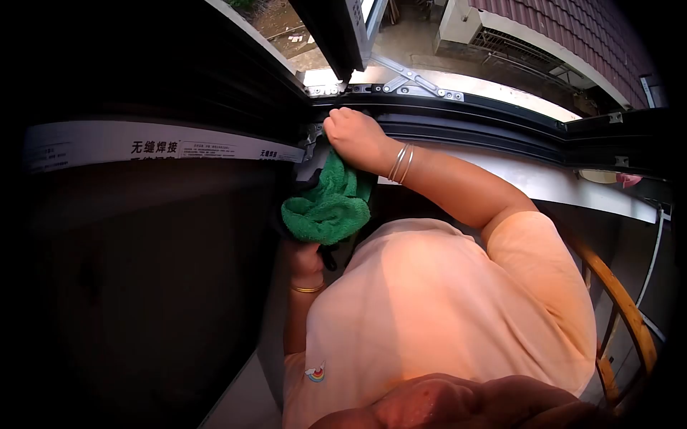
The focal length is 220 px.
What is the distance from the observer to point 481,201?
0.261 m

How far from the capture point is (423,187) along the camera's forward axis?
0.999ft

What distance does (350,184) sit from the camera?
34.4cm

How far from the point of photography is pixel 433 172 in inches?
11.30

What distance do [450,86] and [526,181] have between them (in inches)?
11.02

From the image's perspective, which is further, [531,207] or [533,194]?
[533,194]

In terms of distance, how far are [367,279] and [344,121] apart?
24.0 centimetres

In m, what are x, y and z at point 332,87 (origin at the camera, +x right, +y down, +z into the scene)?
(-0.039, -0.251, 0.372)

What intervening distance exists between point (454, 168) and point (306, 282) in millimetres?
283

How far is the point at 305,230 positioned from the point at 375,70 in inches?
15.35

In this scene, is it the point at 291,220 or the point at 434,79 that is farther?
the point at 434,79

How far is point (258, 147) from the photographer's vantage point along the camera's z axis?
25.6 centimetres

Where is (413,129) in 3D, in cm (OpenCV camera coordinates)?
(12.1, -17.0, 39.6)

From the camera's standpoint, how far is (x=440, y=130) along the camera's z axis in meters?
0.392

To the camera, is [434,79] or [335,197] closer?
[335,197]

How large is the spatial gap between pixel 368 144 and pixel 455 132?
20.9 centimetres

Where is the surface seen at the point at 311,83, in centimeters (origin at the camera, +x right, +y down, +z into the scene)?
(-9.4, -30.8, 43.5)

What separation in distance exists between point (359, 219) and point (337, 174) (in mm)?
88

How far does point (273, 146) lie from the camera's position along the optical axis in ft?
0.957

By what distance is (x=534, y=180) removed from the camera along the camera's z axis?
1.272 feet

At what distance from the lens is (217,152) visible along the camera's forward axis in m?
0.182
